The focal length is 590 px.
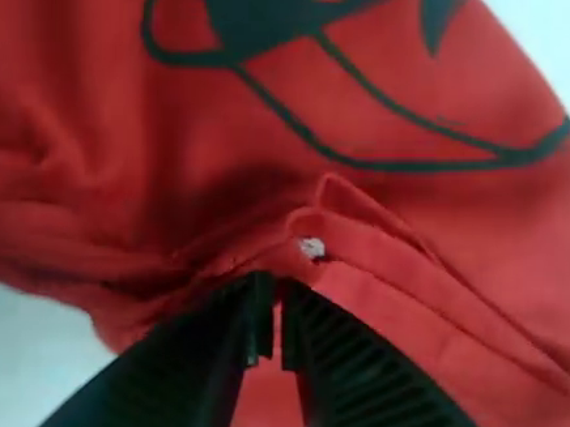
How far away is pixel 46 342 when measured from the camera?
163 mm

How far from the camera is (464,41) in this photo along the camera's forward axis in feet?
0.49

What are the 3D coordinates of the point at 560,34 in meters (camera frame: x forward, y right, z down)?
(0.154, 0.073, -0.047)

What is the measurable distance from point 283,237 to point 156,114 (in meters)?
0.04

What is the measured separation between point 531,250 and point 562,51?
0.05m

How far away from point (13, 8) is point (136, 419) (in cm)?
10.0

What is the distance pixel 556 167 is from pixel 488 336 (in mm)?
49

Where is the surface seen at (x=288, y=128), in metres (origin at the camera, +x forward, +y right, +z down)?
(0.151, 0.001, -0.022)

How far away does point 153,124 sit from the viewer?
0.489 ft

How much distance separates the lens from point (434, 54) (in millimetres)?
151

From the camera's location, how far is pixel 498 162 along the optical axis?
6.11 inches

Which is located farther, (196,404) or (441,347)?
(441,347)

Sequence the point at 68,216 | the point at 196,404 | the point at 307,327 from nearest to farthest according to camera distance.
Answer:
the point at 196,404
the point at 307,327
the point at 68,216

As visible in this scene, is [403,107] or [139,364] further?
[403,107]

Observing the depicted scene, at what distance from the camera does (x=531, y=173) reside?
15.5 centimetres

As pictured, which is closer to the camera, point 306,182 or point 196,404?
point 196,404

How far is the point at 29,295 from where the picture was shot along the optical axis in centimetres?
15.9

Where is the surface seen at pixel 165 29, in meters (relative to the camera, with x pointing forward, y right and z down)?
(0.147, -0.030, -0.046)

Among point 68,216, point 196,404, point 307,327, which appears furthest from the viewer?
point 68,216

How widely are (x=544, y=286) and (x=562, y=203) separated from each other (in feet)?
0.08

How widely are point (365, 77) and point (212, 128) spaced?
4.1cm

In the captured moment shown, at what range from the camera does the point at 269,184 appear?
0.495 feet

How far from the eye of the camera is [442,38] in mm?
151
